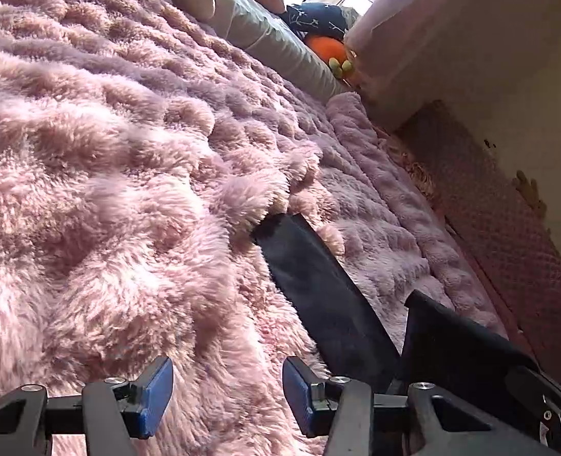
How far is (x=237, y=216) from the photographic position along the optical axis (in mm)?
307

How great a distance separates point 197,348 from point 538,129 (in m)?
2.417

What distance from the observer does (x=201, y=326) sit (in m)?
0.205

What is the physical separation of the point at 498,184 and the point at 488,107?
1.762ft

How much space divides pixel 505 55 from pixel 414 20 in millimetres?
1102

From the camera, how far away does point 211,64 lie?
1.983 feet

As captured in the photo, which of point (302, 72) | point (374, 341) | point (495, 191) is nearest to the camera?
point (374, 341)

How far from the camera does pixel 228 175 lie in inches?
14.63

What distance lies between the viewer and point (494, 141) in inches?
79.18

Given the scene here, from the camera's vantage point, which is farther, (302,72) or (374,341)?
(302,72)

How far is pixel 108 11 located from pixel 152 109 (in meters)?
0.270

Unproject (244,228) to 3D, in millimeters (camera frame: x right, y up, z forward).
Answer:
(-29, -1, 310)

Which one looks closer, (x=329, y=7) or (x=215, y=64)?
(x=215, y=64)

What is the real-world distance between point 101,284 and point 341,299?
22.4cm

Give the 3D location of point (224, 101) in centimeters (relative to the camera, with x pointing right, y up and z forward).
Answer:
(-7.2, 17.1, 49.5)

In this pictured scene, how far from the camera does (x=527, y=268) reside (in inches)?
66.91

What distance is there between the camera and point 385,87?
4.966 feet

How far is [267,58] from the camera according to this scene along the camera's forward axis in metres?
1.079

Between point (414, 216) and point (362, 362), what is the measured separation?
2.366 ft

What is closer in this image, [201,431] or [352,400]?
[352,400]

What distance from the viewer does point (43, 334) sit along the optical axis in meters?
0.140

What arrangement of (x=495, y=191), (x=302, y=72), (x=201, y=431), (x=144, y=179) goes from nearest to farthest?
(x=201, y=431)
(x=144, y=179)
(x=302, y=72)
(x=495, y=191)

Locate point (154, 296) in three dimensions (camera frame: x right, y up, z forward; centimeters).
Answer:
(-6.3, -3.4, 18.5)
